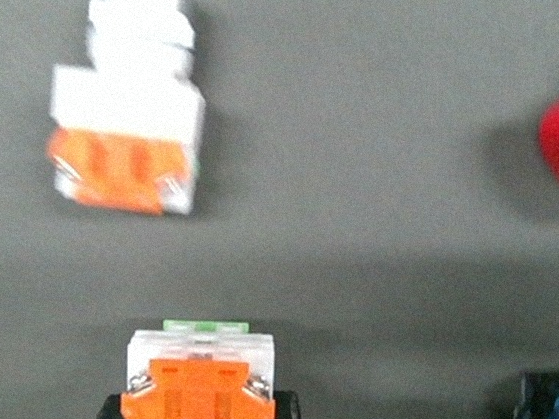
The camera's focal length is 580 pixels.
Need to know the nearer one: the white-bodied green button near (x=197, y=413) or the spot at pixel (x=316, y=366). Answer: white-bodied green button near (x=197, y=413)
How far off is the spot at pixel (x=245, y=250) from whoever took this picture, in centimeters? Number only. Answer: 18.5
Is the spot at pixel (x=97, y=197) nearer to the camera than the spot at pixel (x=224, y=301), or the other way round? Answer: spot at pixel (x=97, y=197)
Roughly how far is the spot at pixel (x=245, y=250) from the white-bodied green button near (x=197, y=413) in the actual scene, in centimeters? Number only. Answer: 6.4
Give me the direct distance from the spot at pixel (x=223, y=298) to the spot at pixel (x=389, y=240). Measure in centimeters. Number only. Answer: 5.7
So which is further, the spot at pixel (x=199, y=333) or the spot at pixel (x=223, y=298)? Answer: spot at pixel (x=223, y=298)
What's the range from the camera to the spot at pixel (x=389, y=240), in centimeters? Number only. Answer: 18.8
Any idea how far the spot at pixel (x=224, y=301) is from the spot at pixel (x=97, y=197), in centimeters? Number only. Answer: 5.7
